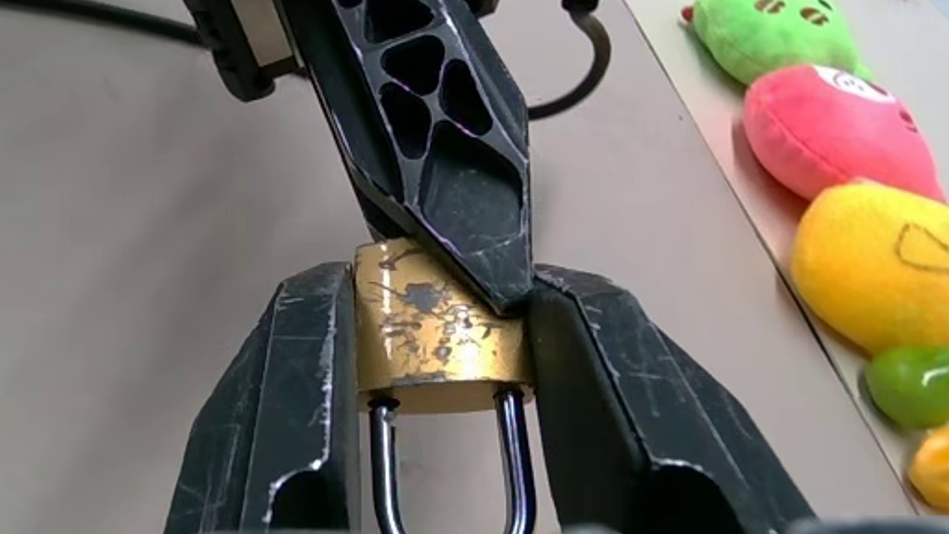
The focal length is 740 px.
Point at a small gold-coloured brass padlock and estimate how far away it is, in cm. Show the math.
Pixel: (436, 351)
Edges: (441, 264), (445, 411)
Span in the image = √((445 - 441)² + (411 - 264)²) = 147 px
Actual span ≈ 2.0 cm
Depth = focal length × actual span / span in the image = 740 × 2.0 / 147 = 10.1 cm
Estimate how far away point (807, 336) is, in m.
0.285
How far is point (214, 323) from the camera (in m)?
0.201
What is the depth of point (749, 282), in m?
0.294
